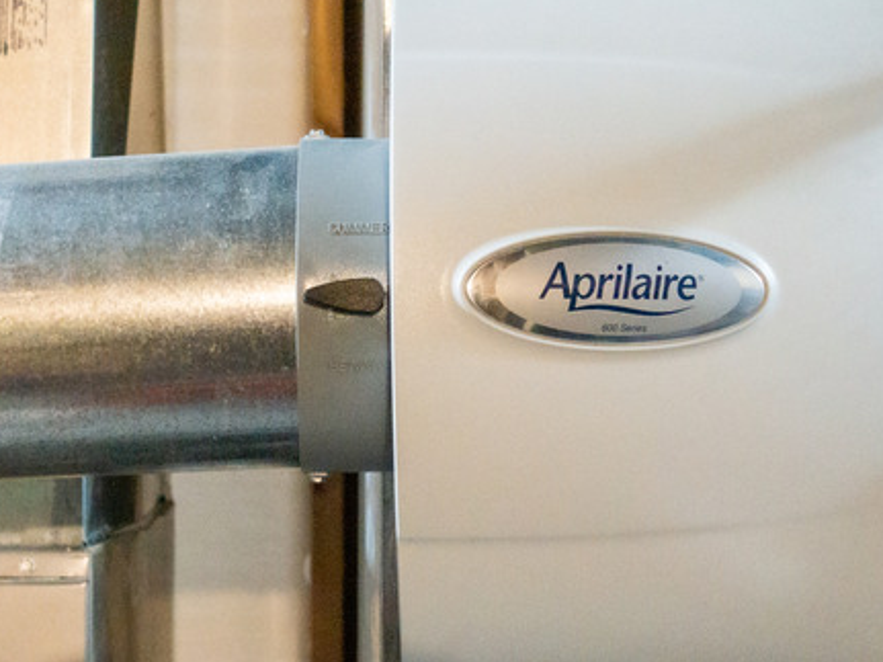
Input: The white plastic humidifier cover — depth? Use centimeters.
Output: 56.7 cm.
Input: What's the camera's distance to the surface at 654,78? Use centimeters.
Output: 58.5 cm.
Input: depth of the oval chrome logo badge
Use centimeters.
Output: 56.7 cm.
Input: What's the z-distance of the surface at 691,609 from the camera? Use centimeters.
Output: 59.8 cm.
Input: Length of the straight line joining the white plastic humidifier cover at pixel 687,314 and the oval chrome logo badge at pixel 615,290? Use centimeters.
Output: 3.8 cm.
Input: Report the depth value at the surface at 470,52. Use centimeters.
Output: 58.7 cm.
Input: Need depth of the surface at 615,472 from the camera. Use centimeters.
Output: 57.6 cm.
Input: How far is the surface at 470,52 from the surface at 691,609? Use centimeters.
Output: 31.9 cm.
